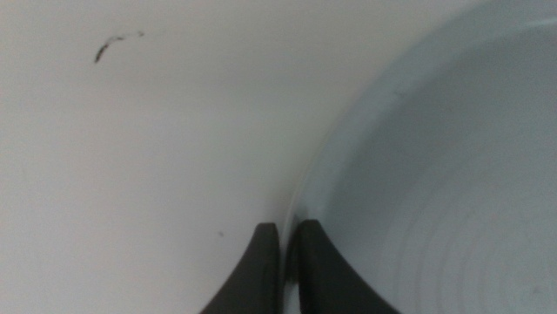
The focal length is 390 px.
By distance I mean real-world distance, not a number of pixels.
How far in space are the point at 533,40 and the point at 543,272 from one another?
0.245 feet

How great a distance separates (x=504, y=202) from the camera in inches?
4.97

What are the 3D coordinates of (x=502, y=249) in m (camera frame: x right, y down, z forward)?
(0.073, 0.030, 0.128)

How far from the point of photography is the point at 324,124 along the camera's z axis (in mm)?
119

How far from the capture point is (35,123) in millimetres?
113

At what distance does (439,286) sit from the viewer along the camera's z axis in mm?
129

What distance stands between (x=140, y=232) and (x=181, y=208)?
14 mm

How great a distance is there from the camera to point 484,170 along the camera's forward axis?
12.5cm

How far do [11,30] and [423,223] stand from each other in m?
0.13

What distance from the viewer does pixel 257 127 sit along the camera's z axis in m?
0.12

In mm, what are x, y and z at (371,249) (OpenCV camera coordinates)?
(29, 29, 125)

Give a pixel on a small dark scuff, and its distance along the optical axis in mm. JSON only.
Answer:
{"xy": [99, 54], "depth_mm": 112}

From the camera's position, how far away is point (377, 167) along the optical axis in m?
0.12

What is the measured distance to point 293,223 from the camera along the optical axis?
121 millimetres
